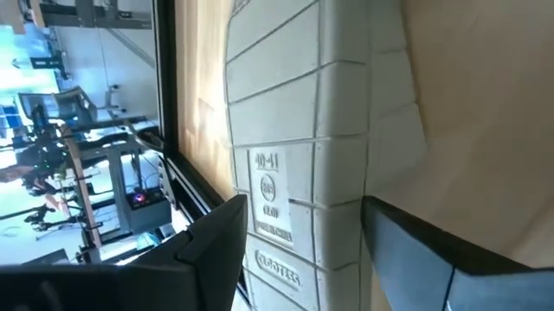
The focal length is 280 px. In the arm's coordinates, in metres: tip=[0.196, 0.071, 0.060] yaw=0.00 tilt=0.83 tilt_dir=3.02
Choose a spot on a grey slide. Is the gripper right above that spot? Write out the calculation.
Grey slide: pixel (303, 155)
Spot straight below the gripper: (305, 207)
Offset right in the picture ~ -0.001 m
Offset up in the picture ~ 0.021 m
Picture right, in the arm's axes = (cos(yaw), sin(yaw)) = (cos(0.00), sin(0.00)) = (1.000, 0.000)
Picture up, in the arm's axes = (-sin(yaw), cos(yaw)) = (0.000, 1.000)
Move = offset right * picture right + offset up * picture up = -0.001 * (1.000, 0.000) + 0.021 * (0.000, 1.000) = (-0.001, 0.021) m
Goal = tip + move = (0.196, 0.071) + (-0.001, 0.021) = (0.195, 0.092) m
Length of the move = sqrt((-0.001)**2 + 0.021**2) = 0.021 m
Lined up (within 0.02 m)? 0.021 >= 0.02, so no
